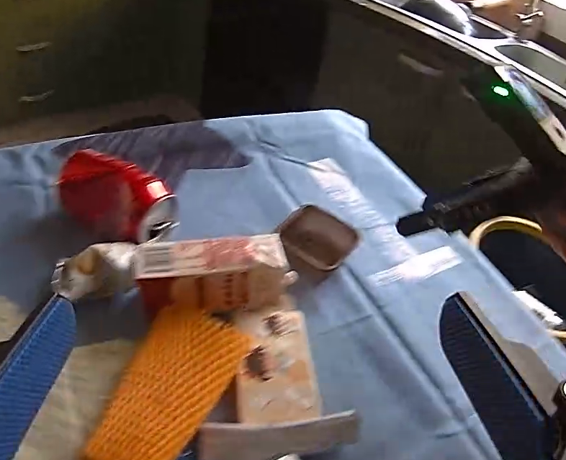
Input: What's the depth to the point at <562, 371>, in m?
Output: That's 0.367 m.
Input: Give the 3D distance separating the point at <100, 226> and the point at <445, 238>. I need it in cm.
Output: About 37.3 cm, straight-line.
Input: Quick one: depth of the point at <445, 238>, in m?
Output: Looks like 0.493 m.
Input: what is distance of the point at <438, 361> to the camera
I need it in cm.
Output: Its depth is about 36.6 cm.
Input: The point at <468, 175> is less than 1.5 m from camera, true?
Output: yes
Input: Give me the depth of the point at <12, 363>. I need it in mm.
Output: Around 77 mm.
